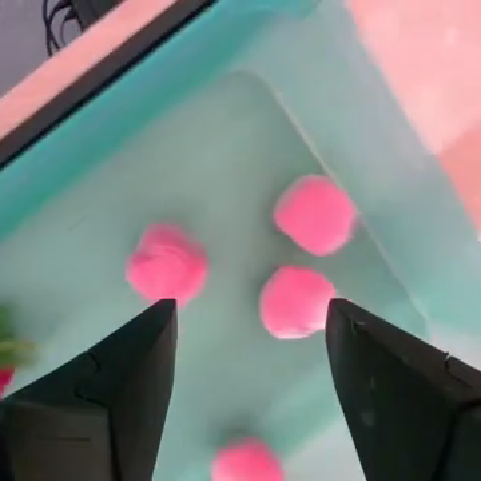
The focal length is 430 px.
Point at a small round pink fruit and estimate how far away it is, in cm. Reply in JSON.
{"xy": [315, 209], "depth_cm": 17.2}
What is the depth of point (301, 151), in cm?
19.3
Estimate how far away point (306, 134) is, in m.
0.19
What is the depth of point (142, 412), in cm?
7.3
